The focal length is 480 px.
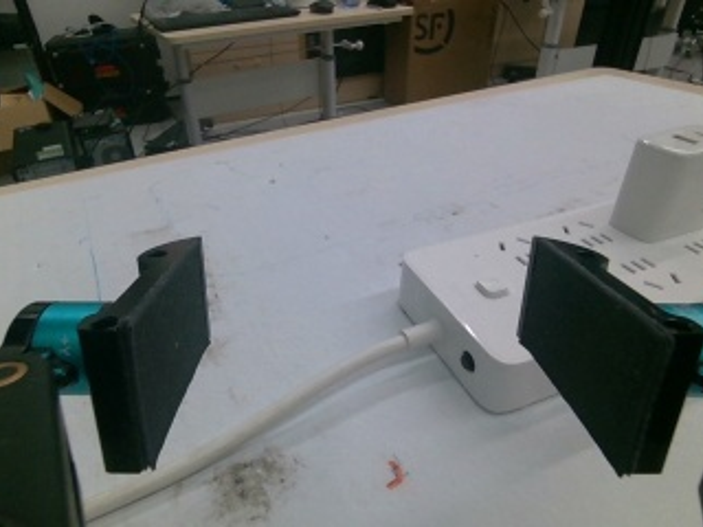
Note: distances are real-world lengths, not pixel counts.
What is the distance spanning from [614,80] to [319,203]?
48.7 centimetres

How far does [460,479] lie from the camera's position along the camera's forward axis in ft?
0.586

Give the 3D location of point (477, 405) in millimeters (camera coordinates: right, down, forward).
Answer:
(53, 60, 207)

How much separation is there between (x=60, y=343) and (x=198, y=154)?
0.402 metres

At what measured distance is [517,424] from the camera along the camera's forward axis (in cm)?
19.8

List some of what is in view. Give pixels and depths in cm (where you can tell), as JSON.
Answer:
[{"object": "cord", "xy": [297, 400]}, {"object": "charger", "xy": [677, 185], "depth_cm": 23.8}, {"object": "small red scrap", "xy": [394, 473], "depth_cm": 18.0}]

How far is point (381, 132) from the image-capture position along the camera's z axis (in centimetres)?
48.3

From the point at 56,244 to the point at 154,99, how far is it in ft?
8.202

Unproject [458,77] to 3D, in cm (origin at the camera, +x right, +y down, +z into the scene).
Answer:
(60.3, -106.1, 275.8)

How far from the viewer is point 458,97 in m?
0.577

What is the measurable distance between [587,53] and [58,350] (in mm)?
2701

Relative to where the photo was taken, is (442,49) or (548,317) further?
(442,49)

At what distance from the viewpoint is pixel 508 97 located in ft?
1.877

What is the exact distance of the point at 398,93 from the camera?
2.701 m

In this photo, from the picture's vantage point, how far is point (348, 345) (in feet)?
0.772

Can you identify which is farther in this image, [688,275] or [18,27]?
[18,27]

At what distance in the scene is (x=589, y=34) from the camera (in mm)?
2670

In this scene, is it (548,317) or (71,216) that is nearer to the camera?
(548,317)
